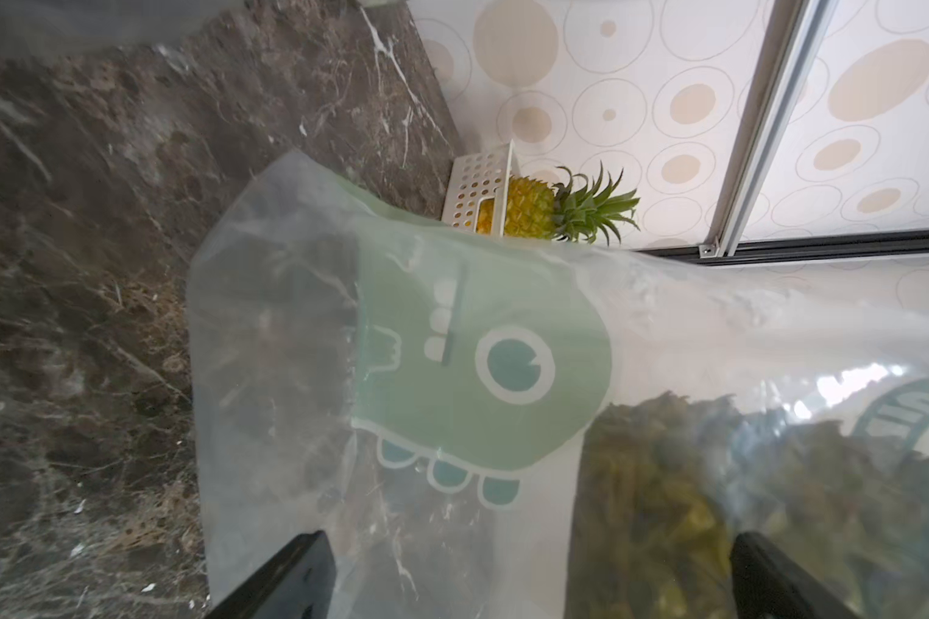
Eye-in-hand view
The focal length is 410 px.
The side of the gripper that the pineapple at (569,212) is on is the right.
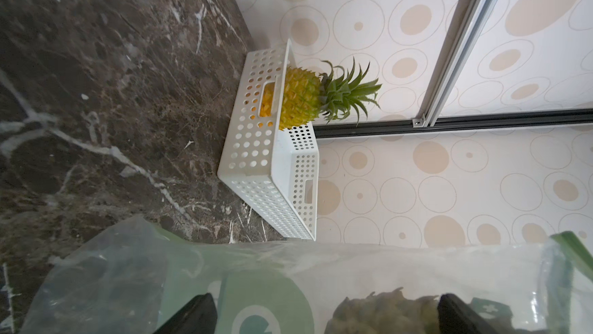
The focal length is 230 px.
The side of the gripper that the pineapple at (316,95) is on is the left.
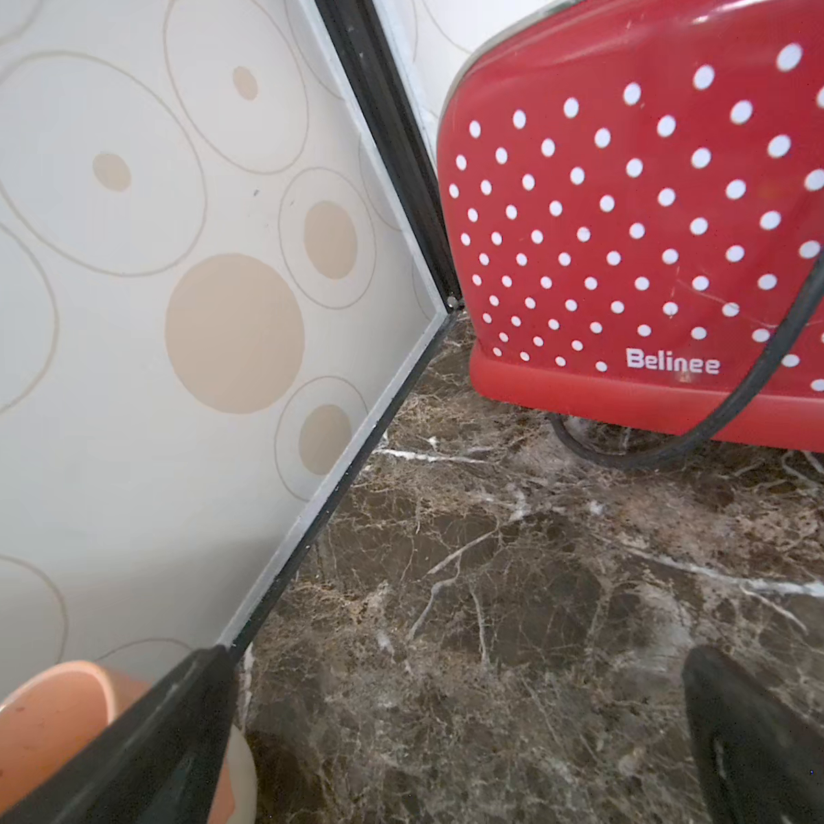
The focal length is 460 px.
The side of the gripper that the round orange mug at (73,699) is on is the left.
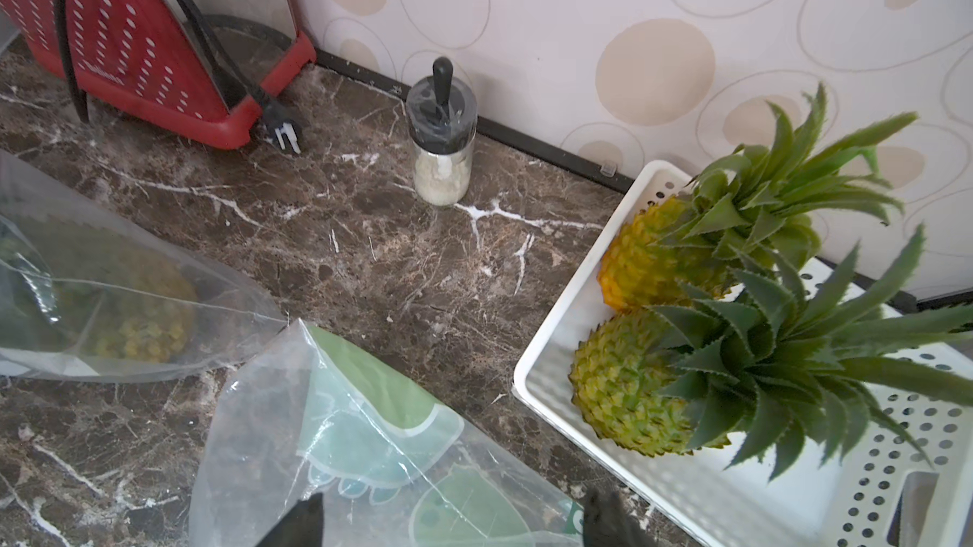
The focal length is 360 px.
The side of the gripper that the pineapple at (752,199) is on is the right.
